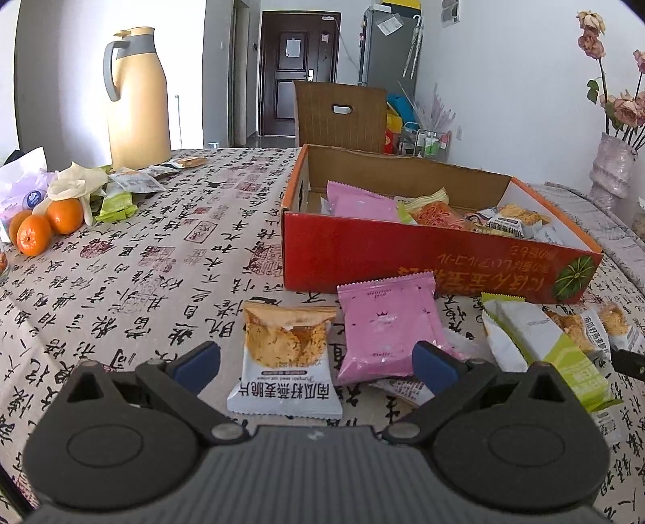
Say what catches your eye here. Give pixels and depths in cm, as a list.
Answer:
- beige thermos jug (137, 101): 43.7 cm
- pink packet (387, 331): 17.6 cm
- red cardboard box (403, 258): 21.6 cm
- white-and-orange oat crisp packet (284, 363): 16.6 cm
- green-and-white bar (548, 347): 15.8 cm

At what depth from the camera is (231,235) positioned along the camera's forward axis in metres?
0.309

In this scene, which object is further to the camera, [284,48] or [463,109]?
[284,48]

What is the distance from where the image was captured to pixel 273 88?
3995 millimetres

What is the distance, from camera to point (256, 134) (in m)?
4.170

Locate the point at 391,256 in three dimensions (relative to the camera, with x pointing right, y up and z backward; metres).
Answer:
(0.054, 0.010, -0.215)

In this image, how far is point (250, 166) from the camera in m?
0.523

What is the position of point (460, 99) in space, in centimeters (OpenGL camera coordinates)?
(95.9, 114.0, -162.2)

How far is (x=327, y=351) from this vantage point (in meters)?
0.168

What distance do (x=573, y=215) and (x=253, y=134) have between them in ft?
14.390

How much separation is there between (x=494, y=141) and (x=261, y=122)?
3.733 m

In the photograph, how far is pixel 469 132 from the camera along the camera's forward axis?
1.543m

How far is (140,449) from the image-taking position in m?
0.046

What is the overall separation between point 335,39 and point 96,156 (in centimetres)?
362.0

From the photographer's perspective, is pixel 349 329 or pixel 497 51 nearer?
pixel 349 329

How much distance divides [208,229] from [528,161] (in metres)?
1.322

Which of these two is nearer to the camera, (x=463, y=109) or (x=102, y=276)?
(x=102, y=276)

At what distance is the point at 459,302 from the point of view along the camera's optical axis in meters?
0.241
